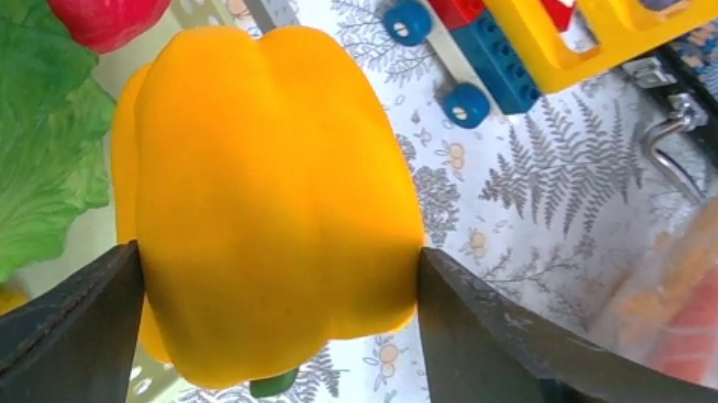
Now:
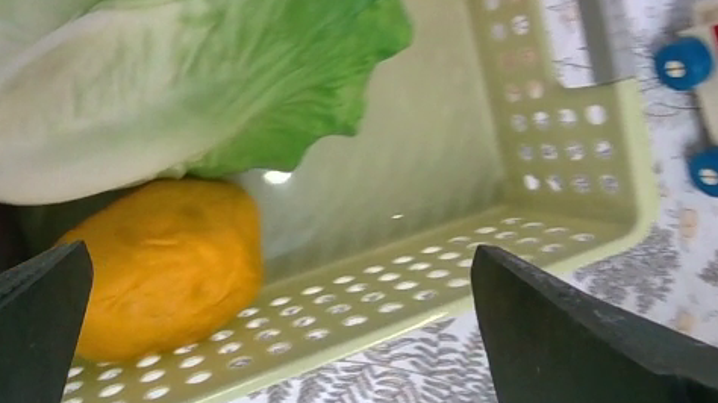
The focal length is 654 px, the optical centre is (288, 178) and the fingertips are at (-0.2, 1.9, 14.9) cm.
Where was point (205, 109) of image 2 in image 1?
out of view
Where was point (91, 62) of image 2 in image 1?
out of view
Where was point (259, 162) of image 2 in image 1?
[18, 266]
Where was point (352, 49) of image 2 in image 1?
[55, 149]
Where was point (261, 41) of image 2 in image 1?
out of view
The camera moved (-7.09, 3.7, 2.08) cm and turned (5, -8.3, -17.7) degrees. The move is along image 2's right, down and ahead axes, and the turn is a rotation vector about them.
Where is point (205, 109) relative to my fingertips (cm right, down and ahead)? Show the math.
Match in image 1: out of view, so can't triangulate
Estimated depth ≈ 20.8 cm
Right of the camera = (x − centre x) × depth ÷ focal length = (205 − 288) × 20.8 ÷ 654 = -2.6 cm
Down from the camera = (y − centre y) × depth ÷ focal length = (109 − 178) × 20.8 ÷ 654 = -2.2 cm
Offset = (right, down, depth) − fingertips = (-2.6, -2.2, 20.8) − (-0.2, 1.9, 14.9) = (-2.4, -4.1, 5.9) cm
Between the fingers? no
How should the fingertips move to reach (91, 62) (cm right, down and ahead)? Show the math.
Match in image 1: out of view, so can't triangulate
Estimated depth ≈ 18.8 cm
Right of the camera = (x − centre x) × depth ÷ focal length = (91 − 288) × 18.8 ÷ 654 = -5.7 cm
Down from the camera = (y − centre y) × depth ÷ focal length = (62 − 178) × 18.8 ÷ 654 = -3.3 cm
Offset = (right, down, depth) − fingertips = (-5.7, -3.3, 18.8) − (-0.2, 1.9, 14.9) = (-5.5, -5.2, 3.9) cm
Between the fingers? no
